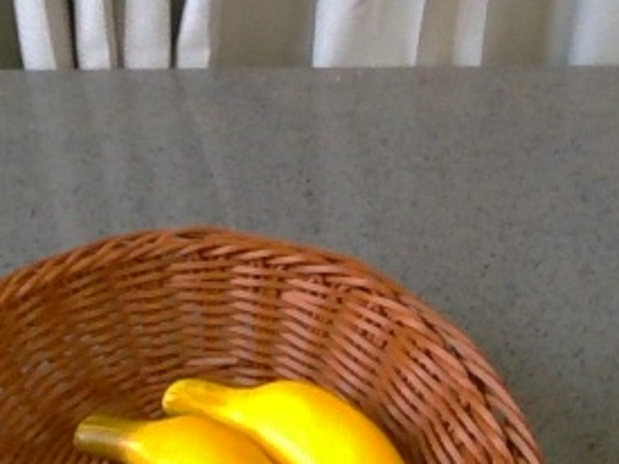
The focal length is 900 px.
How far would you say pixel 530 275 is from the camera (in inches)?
18.68

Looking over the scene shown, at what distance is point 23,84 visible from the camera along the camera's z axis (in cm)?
63.6

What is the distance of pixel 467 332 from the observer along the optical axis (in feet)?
1.448

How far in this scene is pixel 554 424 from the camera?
39.8 centimetres

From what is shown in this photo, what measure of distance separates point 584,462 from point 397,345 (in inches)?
3.76

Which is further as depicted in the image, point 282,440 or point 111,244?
point 111,244

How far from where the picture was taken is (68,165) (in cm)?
55.1

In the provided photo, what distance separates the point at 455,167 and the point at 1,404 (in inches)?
12.09

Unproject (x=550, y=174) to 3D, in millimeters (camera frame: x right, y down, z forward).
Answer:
(145, -35, 548)

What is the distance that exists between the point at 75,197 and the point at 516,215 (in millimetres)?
256

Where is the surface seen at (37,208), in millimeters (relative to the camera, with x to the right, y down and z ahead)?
(-159, -14, 517)

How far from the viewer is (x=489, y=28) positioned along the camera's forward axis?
63.5 cm

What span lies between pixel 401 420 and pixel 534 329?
118 millimetres

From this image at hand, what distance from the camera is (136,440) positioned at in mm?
339

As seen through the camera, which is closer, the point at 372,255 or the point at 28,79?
the point at 372,255

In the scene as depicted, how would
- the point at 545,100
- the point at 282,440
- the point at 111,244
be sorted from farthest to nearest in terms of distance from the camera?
the point at 545,100
the point at 111,244
the point at 282,440

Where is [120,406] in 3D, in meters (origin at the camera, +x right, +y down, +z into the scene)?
(-0.080, 0.073, 0.383)

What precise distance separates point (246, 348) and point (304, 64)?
328 millimetres

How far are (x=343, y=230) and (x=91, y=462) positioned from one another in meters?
0.198

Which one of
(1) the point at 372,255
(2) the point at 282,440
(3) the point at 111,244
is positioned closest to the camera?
(2) the point at 282,440

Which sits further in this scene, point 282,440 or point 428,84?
point 428,84

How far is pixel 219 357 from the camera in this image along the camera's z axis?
39.6 cm

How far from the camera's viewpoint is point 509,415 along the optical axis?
0.312 metres
